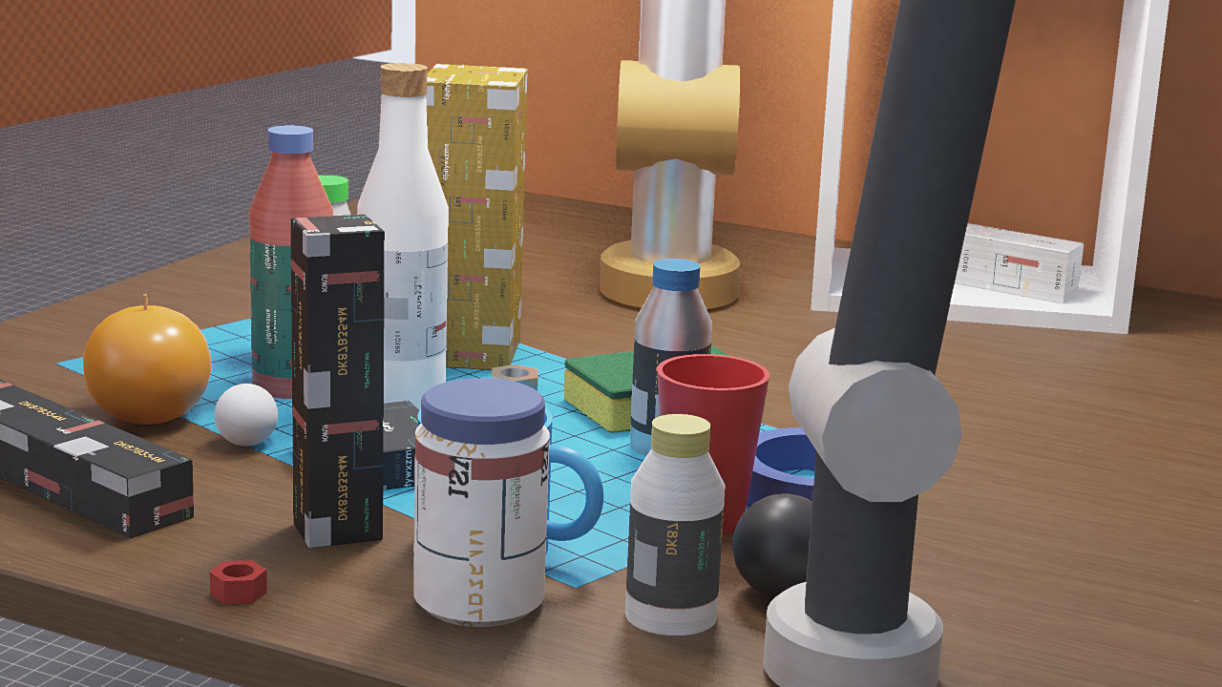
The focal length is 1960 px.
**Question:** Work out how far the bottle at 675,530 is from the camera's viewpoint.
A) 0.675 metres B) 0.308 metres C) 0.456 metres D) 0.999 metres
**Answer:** D) 0.999 metres

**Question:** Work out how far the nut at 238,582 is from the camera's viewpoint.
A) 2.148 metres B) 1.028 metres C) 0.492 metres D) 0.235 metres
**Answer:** B) 1.028 metres

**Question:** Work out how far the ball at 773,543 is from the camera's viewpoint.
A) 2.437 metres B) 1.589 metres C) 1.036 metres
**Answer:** C) 1.036 metres

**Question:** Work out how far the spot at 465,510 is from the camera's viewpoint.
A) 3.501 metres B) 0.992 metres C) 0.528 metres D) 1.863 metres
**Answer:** B) 0.992 metres

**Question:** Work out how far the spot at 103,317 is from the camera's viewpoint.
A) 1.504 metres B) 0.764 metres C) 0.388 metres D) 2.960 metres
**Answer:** A) 1.504 metres

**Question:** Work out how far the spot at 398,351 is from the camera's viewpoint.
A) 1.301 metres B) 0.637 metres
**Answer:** A) 1.301 metres

